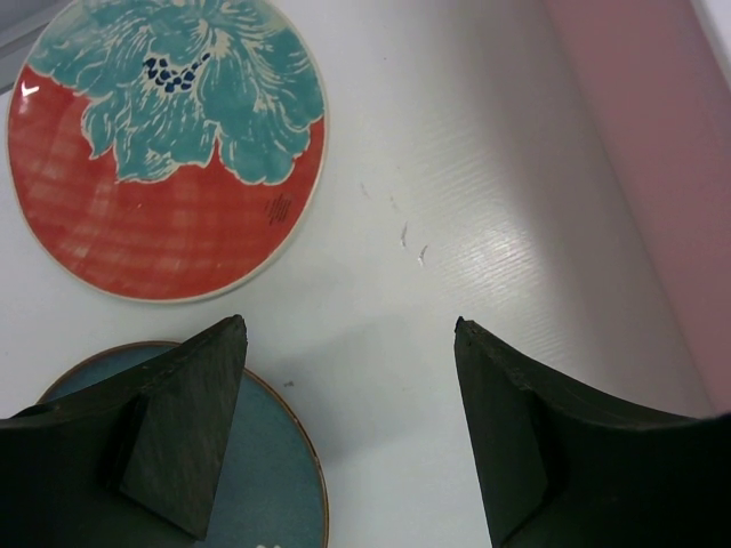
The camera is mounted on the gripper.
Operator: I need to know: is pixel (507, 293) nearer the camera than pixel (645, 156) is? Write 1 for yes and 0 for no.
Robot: 0
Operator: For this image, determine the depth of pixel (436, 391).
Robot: 28.8 centimeters
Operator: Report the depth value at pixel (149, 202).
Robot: 29.9 centimeters
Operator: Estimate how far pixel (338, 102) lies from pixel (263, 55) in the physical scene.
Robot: 5.5 centimeters
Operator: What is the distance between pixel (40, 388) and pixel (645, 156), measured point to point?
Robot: 41.2 centimeters
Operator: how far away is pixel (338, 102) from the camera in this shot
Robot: 29.7 centimeters
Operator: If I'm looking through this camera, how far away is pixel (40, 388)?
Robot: 31.8 centimeters
